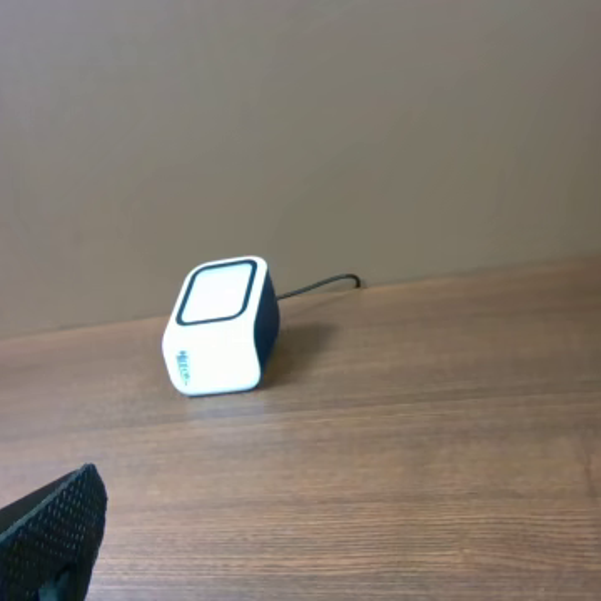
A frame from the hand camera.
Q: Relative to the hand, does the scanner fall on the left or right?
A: left
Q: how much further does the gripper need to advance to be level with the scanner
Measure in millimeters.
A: 363 mm
